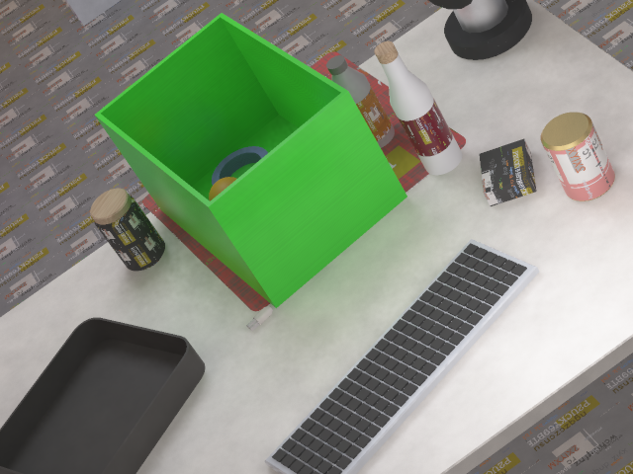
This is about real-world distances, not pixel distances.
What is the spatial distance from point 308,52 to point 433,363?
192.4 centimetres

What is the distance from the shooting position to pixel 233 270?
258.8 centimetres

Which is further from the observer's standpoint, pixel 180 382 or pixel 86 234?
pixel 86 234

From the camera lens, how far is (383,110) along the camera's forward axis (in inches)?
104.18

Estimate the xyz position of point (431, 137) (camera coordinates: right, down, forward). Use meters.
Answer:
(0.169, -0.146, 2.506)

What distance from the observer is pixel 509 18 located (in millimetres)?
2691

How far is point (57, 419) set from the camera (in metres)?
2.543

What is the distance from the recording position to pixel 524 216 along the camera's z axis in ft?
7.927

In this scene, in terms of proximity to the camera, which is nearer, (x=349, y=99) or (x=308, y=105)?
(x=349, y=99)

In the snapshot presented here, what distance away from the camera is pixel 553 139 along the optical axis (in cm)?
233.1

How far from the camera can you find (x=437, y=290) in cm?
236.4

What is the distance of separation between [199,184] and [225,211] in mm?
415

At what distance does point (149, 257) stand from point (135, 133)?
0.648 feet

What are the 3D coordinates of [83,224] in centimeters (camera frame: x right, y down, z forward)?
(-54.5, -2.9, 399.9)

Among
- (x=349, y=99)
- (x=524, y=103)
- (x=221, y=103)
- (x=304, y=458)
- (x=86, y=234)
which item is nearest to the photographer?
(x=304, y=458)

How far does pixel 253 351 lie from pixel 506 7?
2.300ft

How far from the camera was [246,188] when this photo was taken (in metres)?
2.390
